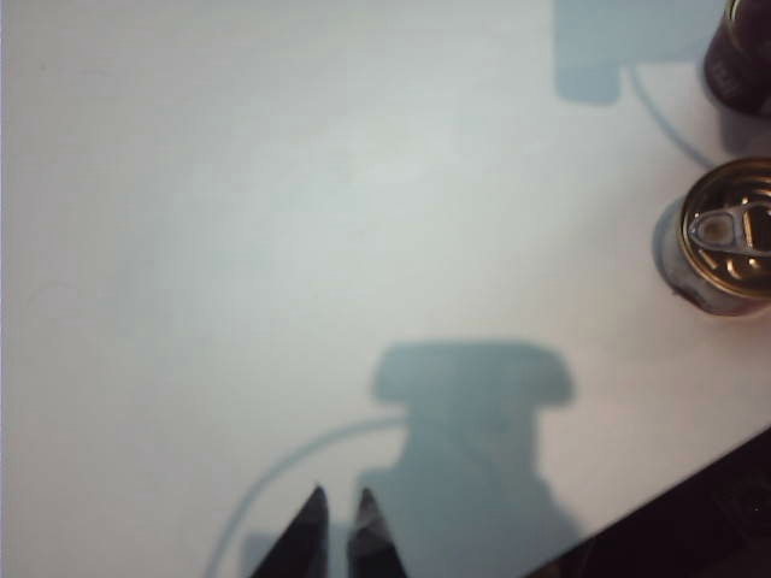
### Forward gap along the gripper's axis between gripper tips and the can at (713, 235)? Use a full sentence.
To be level with the can at (713, 235), the gripper must still advance 12.2 centimetres.

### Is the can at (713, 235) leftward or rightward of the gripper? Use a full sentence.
Relative to the gripper, the can at (713, 235) is on the right.

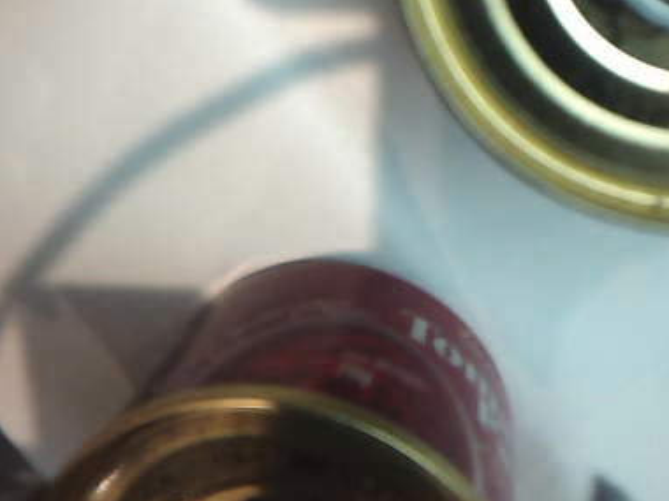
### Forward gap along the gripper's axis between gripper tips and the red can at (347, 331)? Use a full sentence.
To be level with the red can at (347, 331), the gripper must still advance 1.0 centimetres.

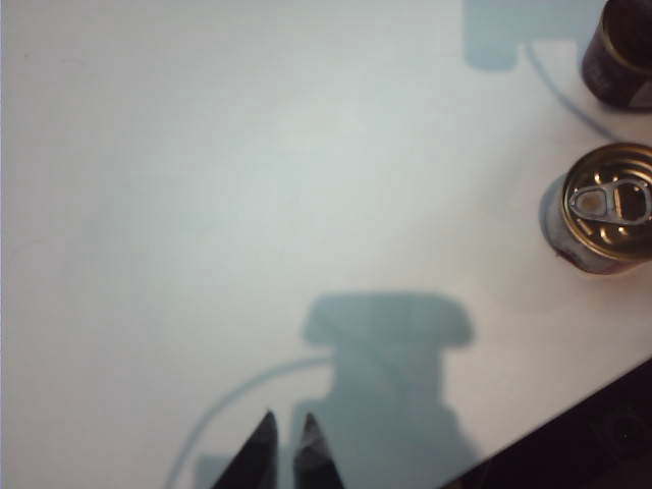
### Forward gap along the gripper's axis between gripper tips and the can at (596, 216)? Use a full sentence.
To be level with the can at (596, 216), the gripper must still advance 12.0 centimetres.

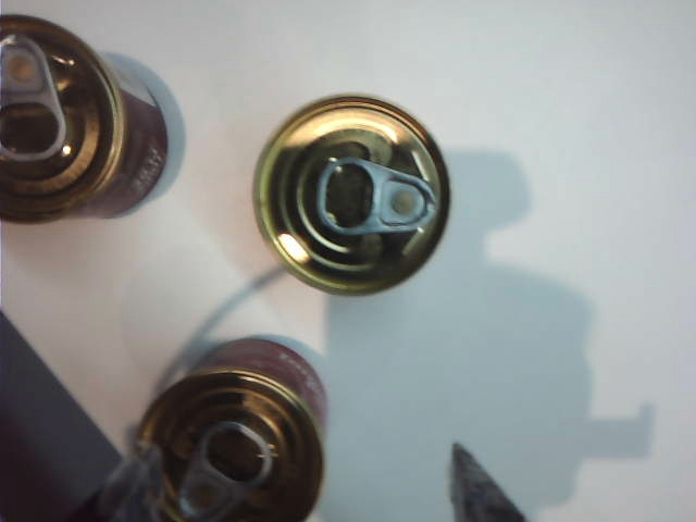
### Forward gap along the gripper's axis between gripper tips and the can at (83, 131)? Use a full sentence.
To be level with the can at (83, 131), the gripper must still advance 6.9 centimetres.

